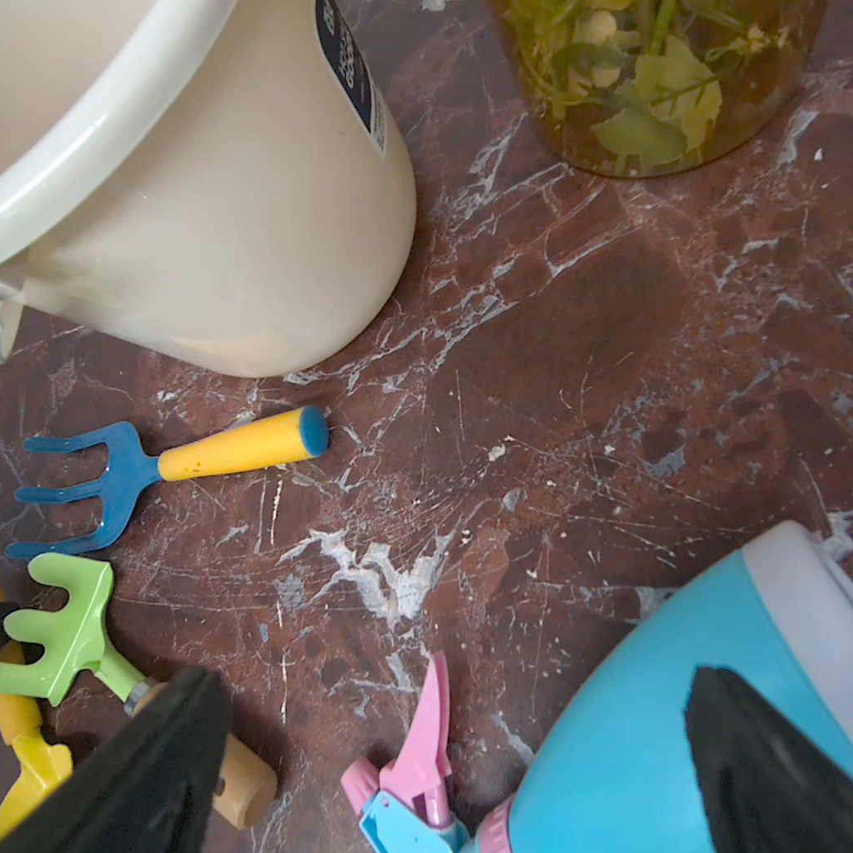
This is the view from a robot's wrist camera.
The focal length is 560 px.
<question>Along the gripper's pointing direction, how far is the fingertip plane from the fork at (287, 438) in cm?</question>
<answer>17.7</answer>
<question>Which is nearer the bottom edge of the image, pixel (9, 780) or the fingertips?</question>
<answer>pixel (9, 780)</answer>
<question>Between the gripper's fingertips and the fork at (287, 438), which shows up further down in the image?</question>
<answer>the gripper's fingertips</answer>
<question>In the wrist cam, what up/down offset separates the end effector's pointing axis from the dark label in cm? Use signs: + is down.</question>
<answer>-9.9</answer>
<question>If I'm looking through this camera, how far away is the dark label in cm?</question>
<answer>21.3</answer>
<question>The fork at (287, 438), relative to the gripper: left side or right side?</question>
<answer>left</answer>
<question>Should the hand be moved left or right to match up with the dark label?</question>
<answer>left</answer>
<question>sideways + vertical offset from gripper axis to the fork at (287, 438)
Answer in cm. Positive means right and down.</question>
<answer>-8.7, 6.8</answer>
